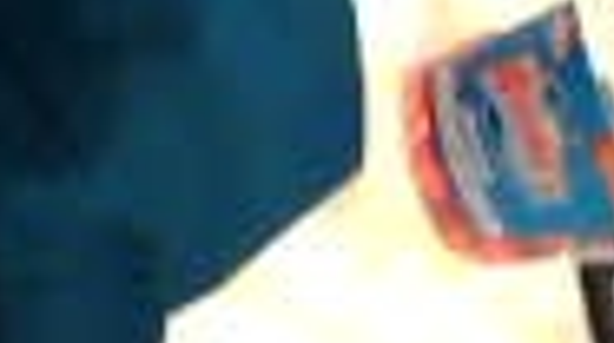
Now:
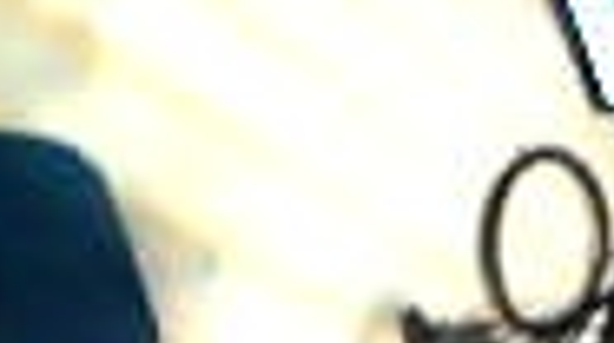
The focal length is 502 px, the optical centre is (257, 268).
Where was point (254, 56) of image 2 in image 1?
out of view
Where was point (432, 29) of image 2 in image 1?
out of view
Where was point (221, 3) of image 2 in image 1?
out of view
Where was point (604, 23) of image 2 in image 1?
out of view
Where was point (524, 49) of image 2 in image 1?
out of view
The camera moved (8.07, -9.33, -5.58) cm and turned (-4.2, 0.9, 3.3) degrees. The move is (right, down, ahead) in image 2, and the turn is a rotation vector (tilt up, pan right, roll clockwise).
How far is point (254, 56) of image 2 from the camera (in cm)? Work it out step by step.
In image 1: out of view, so can't triangulate
Estimated depth: about 28.0 cm
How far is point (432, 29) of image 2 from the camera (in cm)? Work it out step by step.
In image 1: out of view, so can't triangulate
Estimated depth: about 31.8 cm
